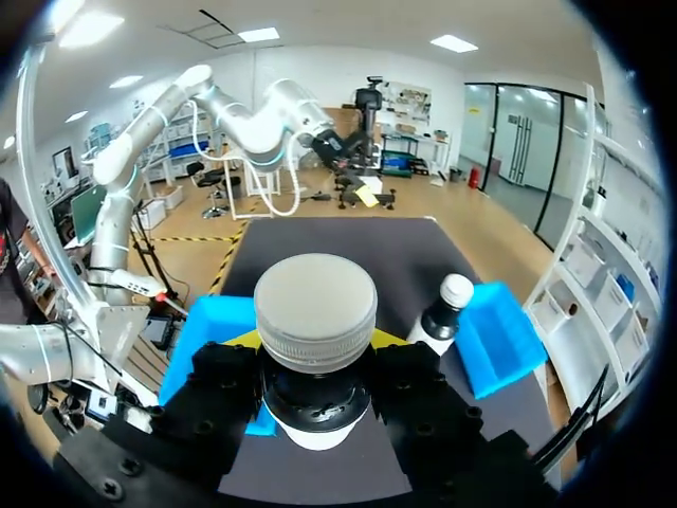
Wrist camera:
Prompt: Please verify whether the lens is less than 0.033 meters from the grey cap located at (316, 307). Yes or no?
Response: no

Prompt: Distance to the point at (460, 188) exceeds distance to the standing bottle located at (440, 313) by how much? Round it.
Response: 3.3 meters

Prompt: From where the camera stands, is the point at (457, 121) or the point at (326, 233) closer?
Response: the point at (326, 233)

